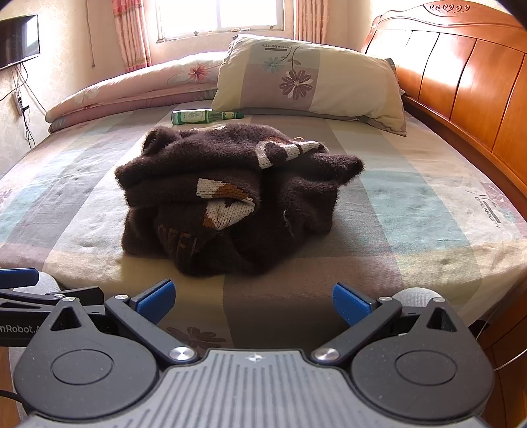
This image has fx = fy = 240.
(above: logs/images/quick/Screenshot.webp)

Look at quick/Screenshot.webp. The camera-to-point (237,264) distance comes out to 30.4 centimeters.
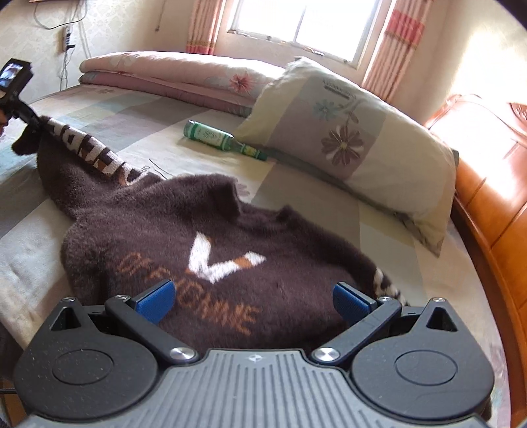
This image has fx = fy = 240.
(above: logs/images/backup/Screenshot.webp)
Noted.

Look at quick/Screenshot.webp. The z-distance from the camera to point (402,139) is 64.9 centimeters.
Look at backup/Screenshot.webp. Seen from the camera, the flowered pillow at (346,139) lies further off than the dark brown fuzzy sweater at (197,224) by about 18.7 centimeters.
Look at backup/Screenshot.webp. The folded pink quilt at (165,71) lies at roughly 84.5 centimeters from the camera.
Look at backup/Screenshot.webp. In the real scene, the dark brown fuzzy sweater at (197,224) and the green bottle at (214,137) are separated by 33.8 centimeters, point to point.
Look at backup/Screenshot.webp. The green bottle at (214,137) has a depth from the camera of 62.9 centimeters.
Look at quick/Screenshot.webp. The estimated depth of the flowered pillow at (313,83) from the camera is 69.0 centimeters.
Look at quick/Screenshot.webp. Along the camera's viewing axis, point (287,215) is 29.9 centimeters out.
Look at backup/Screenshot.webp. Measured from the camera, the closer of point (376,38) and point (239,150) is point (239,150).
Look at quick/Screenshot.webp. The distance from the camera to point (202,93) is 97.1 centimeters.
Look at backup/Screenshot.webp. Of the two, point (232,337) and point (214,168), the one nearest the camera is point (232,337).
